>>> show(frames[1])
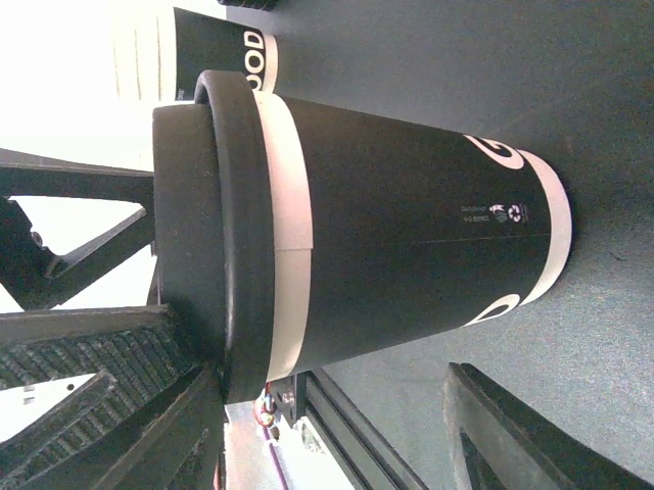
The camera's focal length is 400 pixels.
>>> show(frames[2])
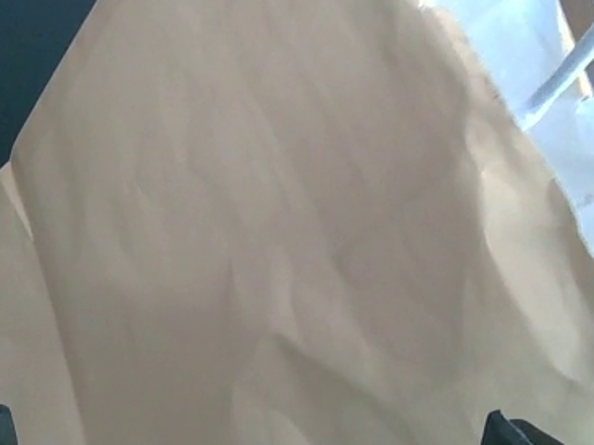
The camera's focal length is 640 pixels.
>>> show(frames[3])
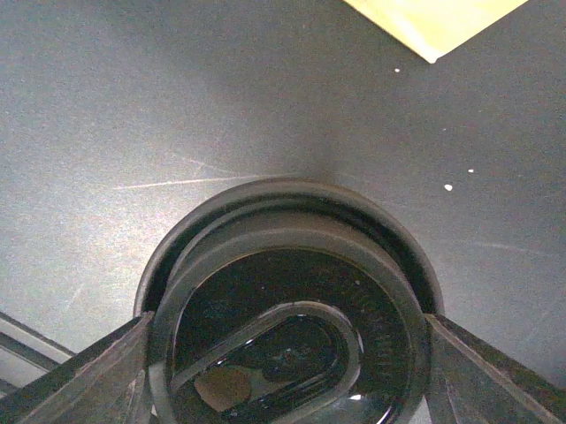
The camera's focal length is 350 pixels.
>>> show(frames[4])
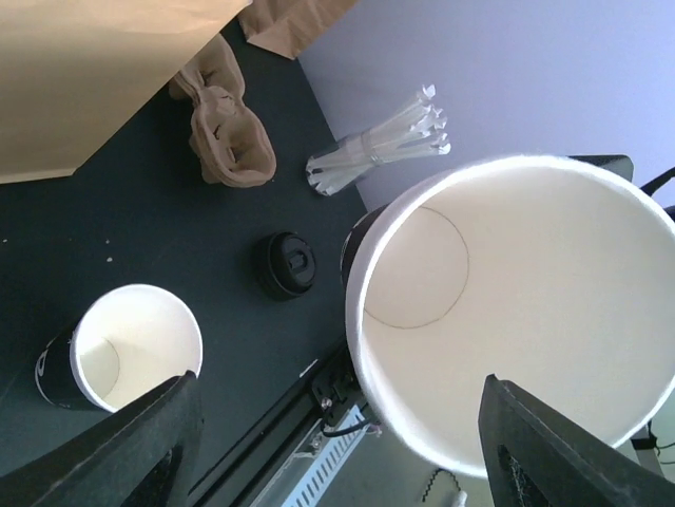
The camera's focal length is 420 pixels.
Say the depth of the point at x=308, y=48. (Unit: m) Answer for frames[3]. I'd estimate 0.207 metres.
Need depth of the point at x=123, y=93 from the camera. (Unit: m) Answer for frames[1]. Around 0.345 metres.
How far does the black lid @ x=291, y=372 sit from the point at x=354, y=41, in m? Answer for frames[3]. Somewhere around 0.190 metres.
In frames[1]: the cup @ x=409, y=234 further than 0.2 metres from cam Nope
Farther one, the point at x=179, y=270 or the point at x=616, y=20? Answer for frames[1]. The farther one is the point at x=616, y=20.
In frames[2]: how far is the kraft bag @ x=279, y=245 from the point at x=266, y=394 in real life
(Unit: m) It's about 0.040 metres.
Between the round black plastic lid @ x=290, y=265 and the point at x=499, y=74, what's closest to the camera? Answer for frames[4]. The round black plastic lid @ x=290, y=265 is the nearer one.
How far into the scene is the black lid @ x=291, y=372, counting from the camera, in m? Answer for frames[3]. 0.096 metres.
